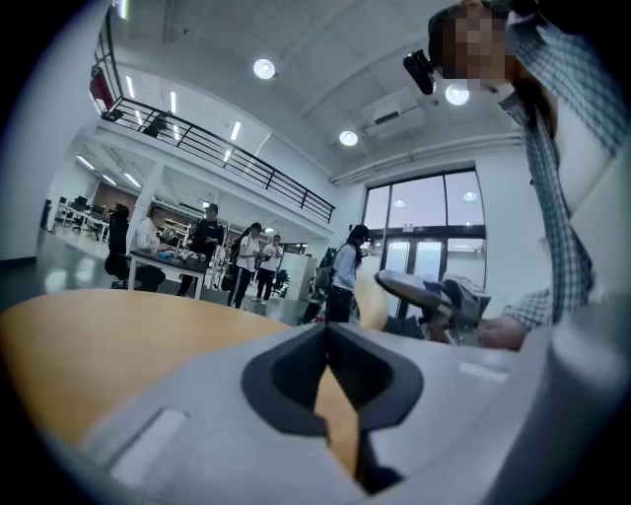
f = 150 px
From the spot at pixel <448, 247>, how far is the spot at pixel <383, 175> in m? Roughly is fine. 2.7
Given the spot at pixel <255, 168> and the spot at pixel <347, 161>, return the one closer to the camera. spot at pixel <255, 168>
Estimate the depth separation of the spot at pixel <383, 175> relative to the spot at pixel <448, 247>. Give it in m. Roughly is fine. 1.1
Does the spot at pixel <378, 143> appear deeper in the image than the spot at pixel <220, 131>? Yes
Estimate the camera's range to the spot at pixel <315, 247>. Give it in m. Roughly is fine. 5.0
